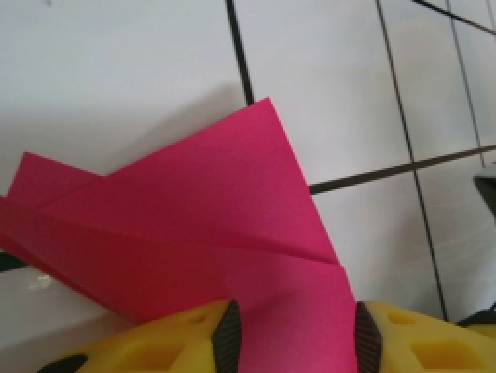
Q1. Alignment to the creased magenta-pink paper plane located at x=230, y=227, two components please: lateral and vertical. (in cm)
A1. 2.0 left and 1.2 up

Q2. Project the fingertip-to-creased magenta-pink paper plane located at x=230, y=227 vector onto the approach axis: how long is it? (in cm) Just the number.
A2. 2.2

